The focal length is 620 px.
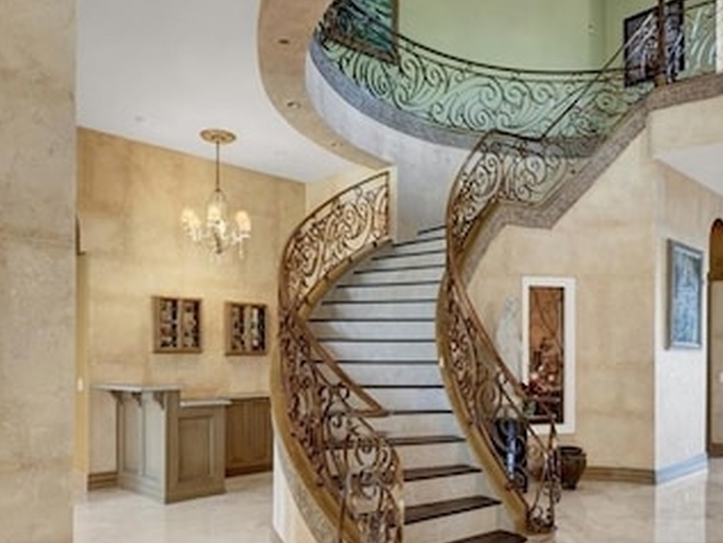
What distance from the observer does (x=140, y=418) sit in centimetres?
654

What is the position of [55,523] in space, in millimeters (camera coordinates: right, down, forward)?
(-1249, 1053, 2597)

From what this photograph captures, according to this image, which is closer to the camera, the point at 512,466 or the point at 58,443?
the point at 58,443

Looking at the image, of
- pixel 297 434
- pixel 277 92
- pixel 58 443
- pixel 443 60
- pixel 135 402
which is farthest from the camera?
pixel 443 60

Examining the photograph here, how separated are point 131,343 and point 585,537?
16.7 ft

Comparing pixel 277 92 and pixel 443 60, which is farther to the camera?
pixel 443 60

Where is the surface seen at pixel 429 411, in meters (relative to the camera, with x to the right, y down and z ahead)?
(0.55, 1.09, 4.64)

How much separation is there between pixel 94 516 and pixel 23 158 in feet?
13.1

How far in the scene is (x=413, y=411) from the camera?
15.2ft

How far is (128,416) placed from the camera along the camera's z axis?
6.74m

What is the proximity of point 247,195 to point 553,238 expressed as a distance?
3868 millimetres

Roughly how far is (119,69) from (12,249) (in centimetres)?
332

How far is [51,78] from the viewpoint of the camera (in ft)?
9.14

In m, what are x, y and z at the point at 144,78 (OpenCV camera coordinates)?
(-1.82, -1.62, 5.65)

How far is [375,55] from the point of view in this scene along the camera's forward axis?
7.74 meters

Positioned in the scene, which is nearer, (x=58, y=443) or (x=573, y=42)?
(x=58, y=443)

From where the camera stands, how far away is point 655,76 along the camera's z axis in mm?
6787

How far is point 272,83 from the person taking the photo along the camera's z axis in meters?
5.46

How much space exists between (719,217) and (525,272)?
3.23 metres

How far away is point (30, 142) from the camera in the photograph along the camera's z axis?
270cm

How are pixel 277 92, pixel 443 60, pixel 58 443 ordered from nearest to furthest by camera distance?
1. pixel 58 443
2. pixel 277 92
3. pixel 443 60

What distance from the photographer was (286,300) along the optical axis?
178 inches

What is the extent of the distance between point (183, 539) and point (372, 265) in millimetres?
3581
